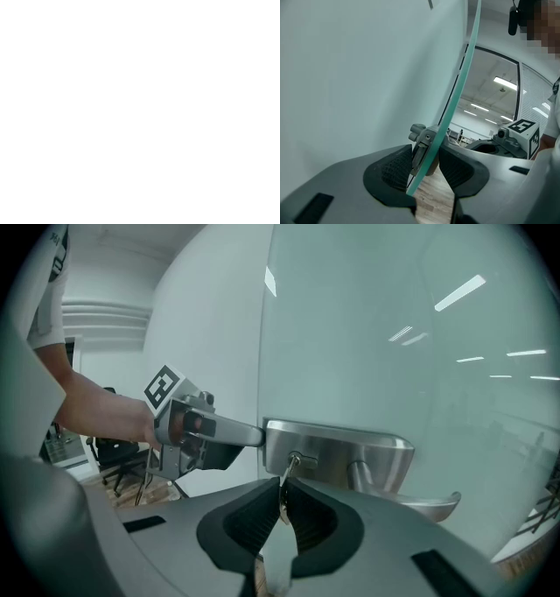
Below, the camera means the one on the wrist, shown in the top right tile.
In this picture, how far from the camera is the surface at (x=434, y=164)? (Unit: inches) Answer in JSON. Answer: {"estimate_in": 4.3}
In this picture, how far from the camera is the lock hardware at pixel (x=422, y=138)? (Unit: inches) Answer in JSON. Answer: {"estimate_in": 4.4}
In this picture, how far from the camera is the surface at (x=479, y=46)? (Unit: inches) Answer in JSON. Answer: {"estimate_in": 32.1}
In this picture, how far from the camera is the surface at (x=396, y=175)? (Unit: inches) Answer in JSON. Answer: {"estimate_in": 3.2}
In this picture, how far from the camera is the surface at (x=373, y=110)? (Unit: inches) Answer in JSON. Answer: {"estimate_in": 7.2}
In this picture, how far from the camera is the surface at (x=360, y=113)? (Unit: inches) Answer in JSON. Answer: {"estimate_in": 6.2}
